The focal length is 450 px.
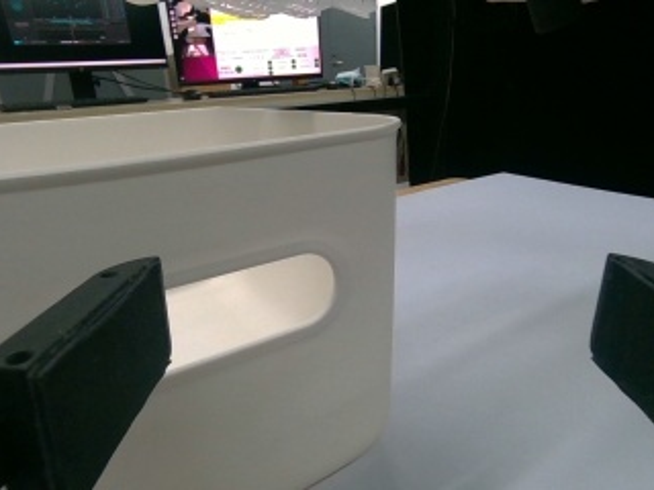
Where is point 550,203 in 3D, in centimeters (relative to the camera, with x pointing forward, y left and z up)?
(56.4, -28.7, 5.4)

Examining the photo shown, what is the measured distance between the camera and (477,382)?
24.7 cm

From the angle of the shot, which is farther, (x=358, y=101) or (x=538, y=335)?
(x=358, y=101)

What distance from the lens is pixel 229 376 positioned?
5.56 inches

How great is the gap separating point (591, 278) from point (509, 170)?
3.610 feet

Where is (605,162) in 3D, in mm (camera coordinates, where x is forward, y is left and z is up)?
(1107, -706, 210)

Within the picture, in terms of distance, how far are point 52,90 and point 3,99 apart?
0.179 metres

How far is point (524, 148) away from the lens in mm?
1309

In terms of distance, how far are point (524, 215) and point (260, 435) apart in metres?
0.460

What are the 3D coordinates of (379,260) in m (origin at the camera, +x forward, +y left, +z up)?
(0.167, -0.020, -0.006)

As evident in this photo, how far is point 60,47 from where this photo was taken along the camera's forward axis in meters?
1.492

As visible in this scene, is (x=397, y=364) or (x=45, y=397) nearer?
(x=45, y=397)

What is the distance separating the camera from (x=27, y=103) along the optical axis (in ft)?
5.891

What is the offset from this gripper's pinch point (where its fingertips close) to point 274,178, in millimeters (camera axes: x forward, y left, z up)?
(16, 26, 27)

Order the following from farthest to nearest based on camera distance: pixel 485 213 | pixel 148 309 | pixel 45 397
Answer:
1. pixel 485 213
2. pixel 148 309
3. pixel 45 397

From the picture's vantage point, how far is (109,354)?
2.64 inches

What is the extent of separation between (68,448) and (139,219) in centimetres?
6.5

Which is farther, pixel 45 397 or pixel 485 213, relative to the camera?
pixel 485 213

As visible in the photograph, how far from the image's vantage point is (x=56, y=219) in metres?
0.102

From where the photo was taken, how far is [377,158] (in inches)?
5.98

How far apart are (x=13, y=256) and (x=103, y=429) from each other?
0.186 ft

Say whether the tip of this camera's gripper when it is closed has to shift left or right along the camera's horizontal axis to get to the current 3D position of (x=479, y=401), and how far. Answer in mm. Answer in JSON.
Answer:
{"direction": "right", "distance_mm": 70}

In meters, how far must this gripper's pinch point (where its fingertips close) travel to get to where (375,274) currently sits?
0.054

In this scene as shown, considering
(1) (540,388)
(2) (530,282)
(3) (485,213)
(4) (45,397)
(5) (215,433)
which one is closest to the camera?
(4) (45,397)

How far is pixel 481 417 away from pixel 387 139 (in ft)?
0.500

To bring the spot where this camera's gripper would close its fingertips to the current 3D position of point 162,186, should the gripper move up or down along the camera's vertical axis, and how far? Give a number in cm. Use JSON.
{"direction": "up", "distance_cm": 2.2}

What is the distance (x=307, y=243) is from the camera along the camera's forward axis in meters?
0.142
